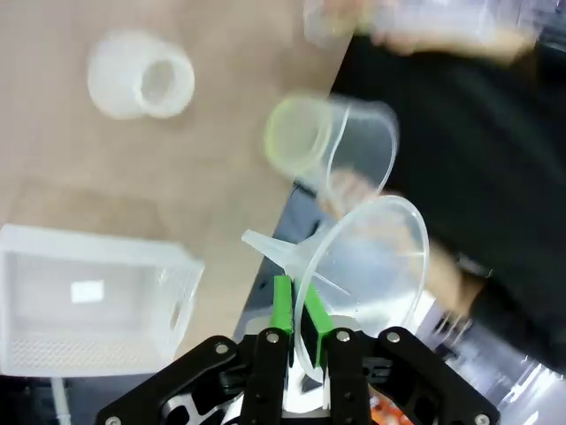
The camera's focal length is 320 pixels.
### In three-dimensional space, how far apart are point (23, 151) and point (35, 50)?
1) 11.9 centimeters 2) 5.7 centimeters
1

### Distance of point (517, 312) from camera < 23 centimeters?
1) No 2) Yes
1

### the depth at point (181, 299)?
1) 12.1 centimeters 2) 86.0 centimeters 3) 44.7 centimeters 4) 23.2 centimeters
3

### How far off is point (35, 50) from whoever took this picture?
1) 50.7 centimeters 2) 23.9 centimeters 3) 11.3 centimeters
2

